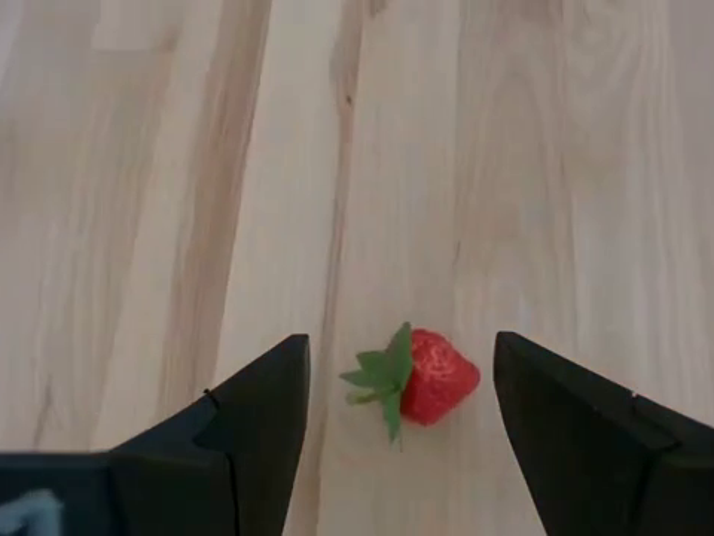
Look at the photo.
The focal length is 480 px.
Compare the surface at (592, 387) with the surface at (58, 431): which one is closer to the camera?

surface at (592, 387)

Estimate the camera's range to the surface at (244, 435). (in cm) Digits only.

6.3

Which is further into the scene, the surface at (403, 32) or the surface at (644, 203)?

surface at (403, 32)

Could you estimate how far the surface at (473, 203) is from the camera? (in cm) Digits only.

20.1

